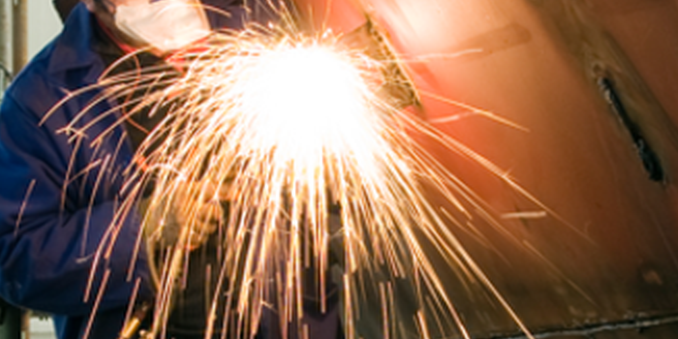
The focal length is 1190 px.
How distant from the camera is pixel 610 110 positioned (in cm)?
144

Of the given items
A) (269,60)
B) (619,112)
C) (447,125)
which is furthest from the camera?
(269,60)

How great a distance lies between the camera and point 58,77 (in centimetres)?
224

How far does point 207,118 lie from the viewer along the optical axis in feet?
7.39

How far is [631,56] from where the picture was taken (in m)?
1.33

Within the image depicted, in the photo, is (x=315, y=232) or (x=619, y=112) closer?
(x=619, y=112)

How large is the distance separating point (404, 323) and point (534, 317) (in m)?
0.66

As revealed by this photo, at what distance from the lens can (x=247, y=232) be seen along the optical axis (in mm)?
2249

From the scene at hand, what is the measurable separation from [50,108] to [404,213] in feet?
2.23

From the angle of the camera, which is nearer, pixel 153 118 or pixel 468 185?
pixel 468 185

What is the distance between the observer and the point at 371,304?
105 inches

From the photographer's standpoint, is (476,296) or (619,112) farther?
(476,296)

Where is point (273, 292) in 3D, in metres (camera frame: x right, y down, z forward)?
(-0.12, 0.23, 2.26)

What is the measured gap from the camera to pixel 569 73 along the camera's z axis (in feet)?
4.79

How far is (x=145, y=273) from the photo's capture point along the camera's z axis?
7.02ft

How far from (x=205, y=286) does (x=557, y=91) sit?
96 cm

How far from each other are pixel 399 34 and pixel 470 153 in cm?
21

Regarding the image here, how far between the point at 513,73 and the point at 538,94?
5 centimetres

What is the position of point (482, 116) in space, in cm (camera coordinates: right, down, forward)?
(21, -8, 169)

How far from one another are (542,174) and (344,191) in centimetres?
52

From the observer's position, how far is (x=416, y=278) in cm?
237

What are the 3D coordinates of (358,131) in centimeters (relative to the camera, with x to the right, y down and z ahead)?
(3, -6, 198)

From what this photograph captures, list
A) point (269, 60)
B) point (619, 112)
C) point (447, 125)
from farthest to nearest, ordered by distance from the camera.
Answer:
point (269, 60), point (447, 125), point (619, 112)
